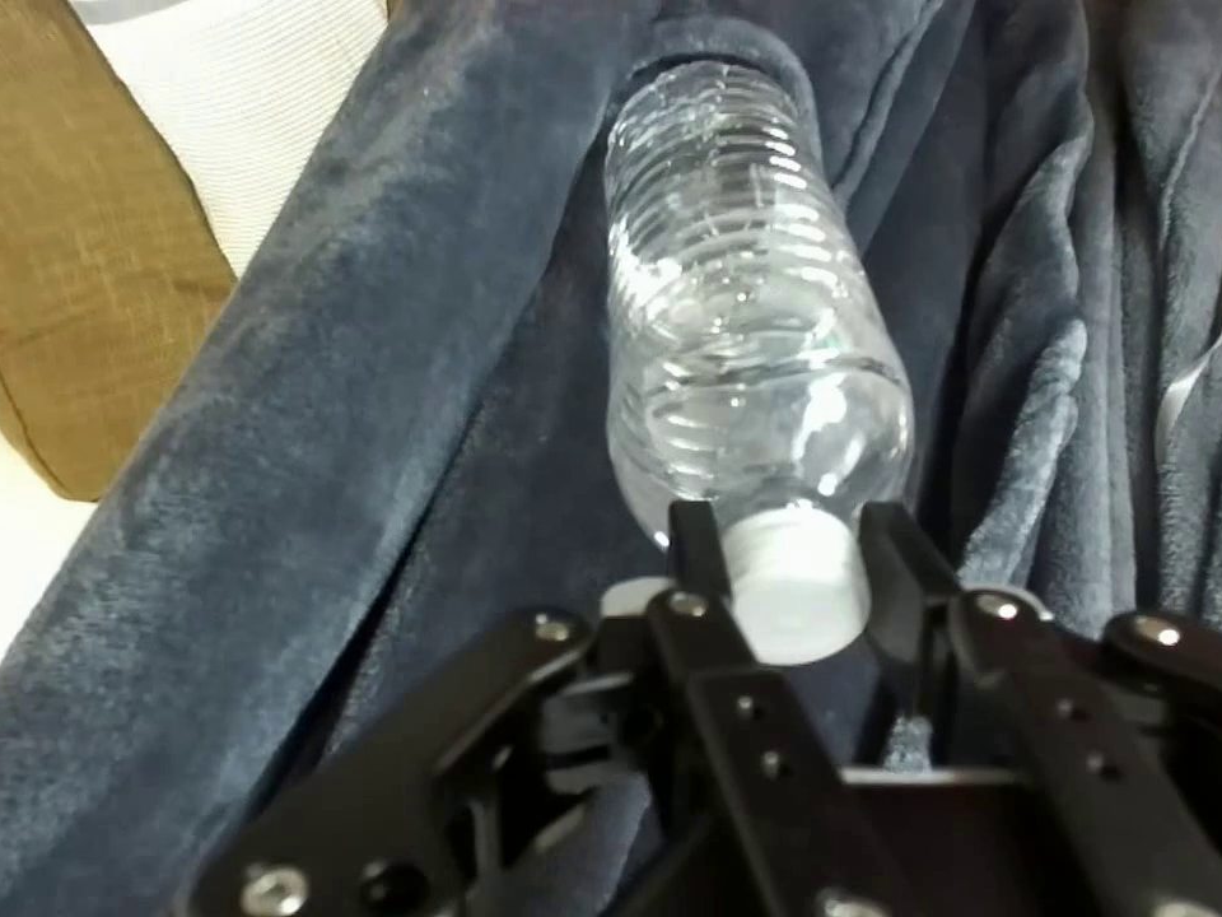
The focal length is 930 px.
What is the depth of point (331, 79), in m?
0.992
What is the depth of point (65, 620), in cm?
16.9
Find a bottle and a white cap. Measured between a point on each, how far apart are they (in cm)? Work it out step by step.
Bottle: pixel (763, 396), depth: about 17.6 cm
White cap: pixel (791, 549), depth: about 15.6 cm
Offset across the image: about 2.7 cm
Depth offset = 17.6 - 15.6 = 2.0 cm
Distance = sqrt(offset across the image^2 + depth offset^2) = sqrt(2.7^2 + 2.0^2) = 3.4 cm
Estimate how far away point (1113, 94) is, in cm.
54.9
